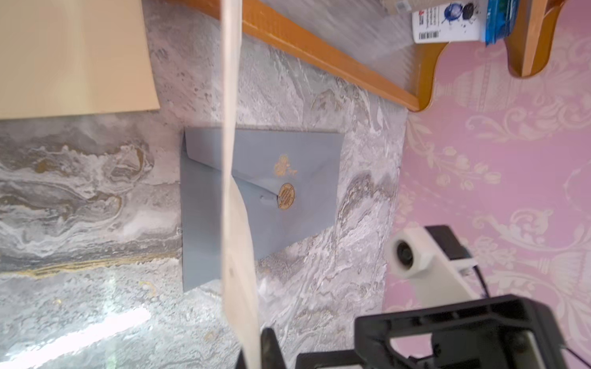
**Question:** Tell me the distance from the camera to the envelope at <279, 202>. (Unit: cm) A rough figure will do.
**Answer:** 26 cm

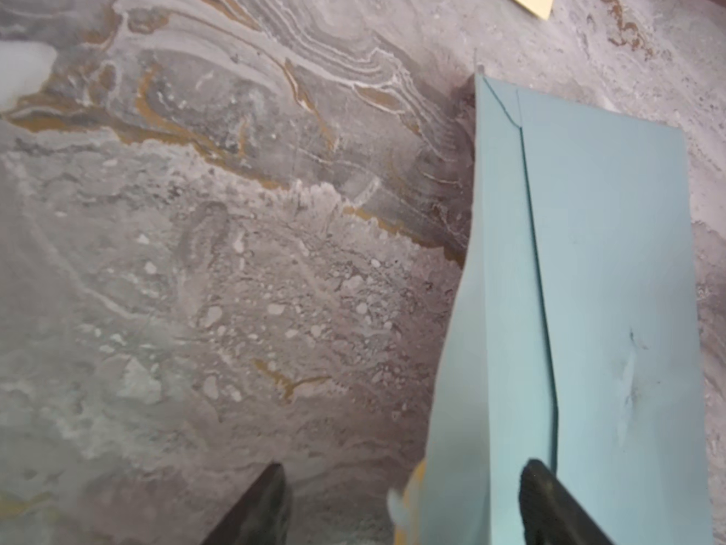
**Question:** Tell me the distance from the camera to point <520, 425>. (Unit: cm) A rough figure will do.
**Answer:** 12 cm

